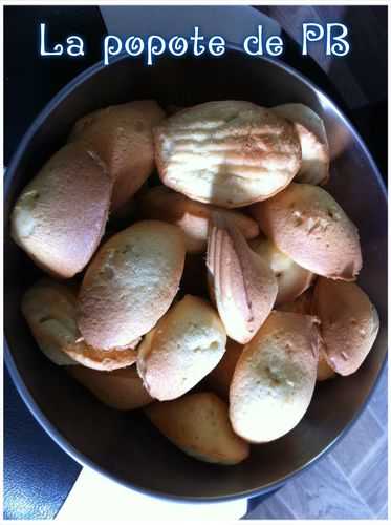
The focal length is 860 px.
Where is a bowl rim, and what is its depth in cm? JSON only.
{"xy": [9, 356], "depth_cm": 41.6}
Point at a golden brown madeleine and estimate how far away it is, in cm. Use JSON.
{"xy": [226, 152], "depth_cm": 43.3}
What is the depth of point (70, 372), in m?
0.455
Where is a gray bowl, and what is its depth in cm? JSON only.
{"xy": [130, 429], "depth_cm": 46.3}
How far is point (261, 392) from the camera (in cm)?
43.9
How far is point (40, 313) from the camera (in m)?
0.432
